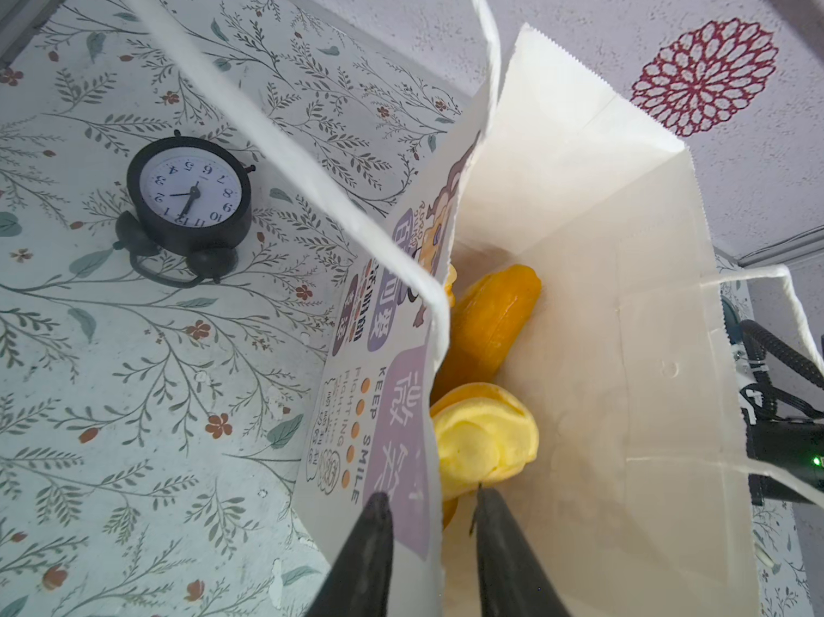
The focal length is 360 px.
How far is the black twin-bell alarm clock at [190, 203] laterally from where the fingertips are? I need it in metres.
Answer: 0.202 m to the left.
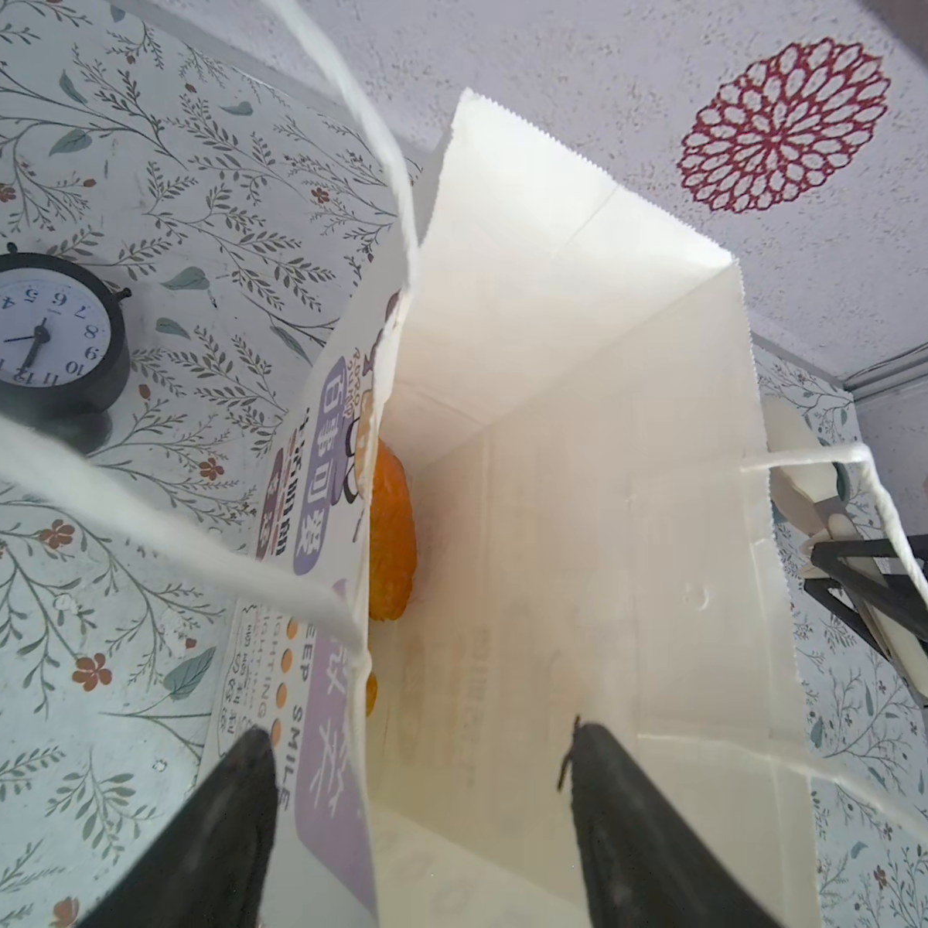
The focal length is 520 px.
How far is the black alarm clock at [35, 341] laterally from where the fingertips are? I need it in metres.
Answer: 0.222 m to the left.
